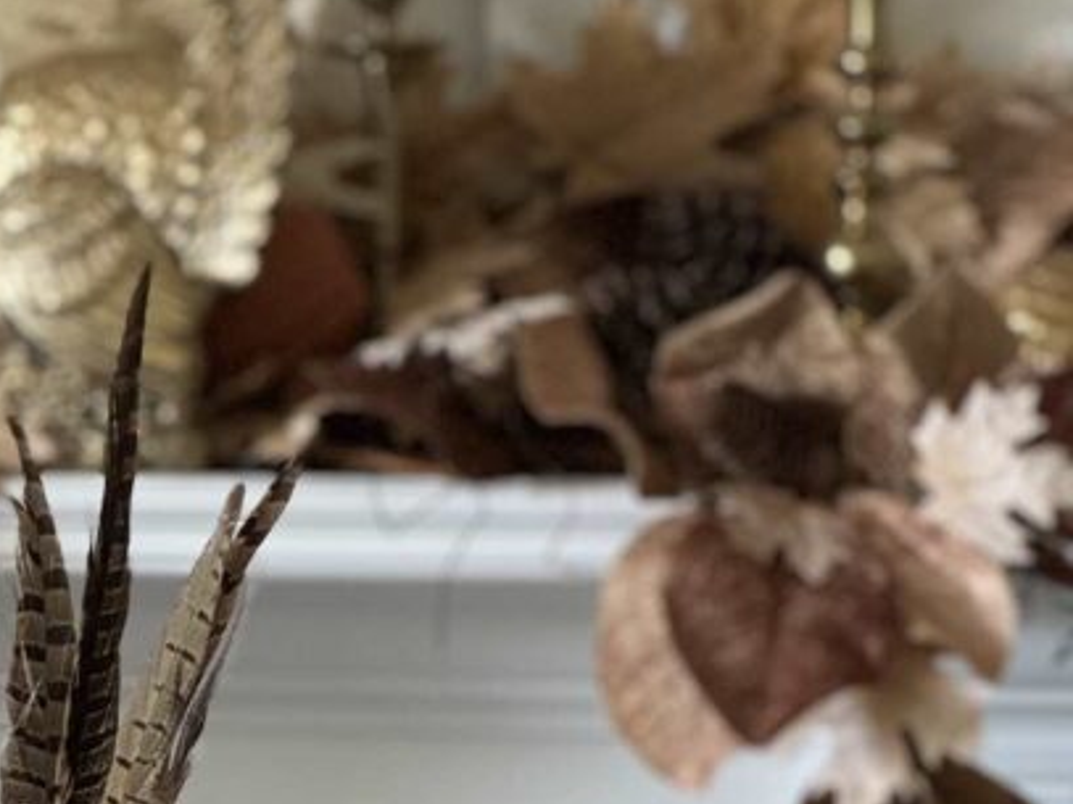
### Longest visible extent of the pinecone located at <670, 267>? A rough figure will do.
~0.1 meters

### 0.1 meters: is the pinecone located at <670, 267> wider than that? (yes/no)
No

